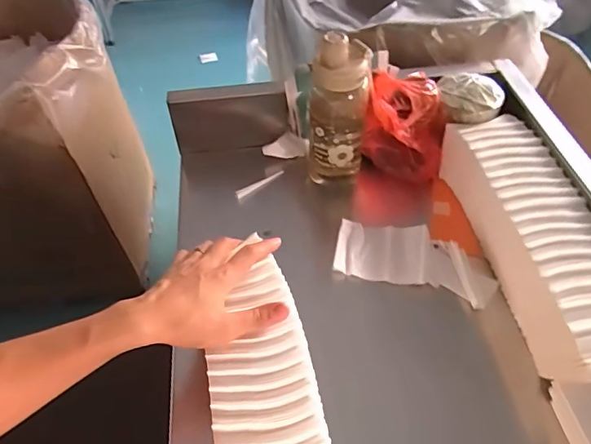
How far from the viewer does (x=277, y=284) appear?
1.607 ft

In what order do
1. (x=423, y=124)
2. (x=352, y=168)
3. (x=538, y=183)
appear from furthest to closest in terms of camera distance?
(x=352, y=168)
(x=423, y=124)
(x=538, y=183)

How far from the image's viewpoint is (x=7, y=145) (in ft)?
3.398

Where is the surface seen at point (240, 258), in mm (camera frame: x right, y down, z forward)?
(-55, 37, 475)

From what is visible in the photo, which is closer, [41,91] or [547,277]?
[547,277]

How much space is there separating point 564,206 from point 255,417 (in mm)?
423

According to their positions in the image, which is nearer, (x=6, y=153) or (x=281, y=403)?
(x=281, y=403)

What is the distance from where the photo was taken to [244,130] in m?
0.791

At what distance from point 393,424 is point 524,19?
2.198ft

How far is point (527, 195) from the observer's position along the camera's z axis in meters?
0.566

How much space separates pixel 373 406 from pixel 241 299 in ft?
0.714

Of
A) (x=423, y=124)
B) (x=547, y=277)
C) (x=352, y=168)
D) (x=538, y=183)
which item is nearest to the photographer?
(x=547, y=277)

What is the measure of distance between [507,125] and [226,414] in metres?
0.532

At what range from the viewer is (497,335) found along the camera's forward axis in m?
0.549

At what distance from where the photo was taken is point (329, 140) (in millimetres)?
659

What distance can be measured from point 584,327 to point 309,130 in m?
0.448

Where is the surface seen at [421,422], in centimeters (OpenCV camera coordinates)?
(14.5, 22.9, 53.5)

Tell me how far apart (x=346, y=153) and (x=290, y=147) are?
113 millimetres

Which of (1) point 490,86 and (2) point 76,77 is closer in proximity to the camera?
(1) point 490,86

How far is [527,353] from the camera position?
1.742ft

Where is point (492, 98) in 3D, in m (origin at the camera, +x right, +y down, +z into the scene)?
(0.279, -0.175, 0.661)

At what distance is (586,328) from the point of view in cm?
45.2

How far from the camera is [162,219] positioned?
1.868 m
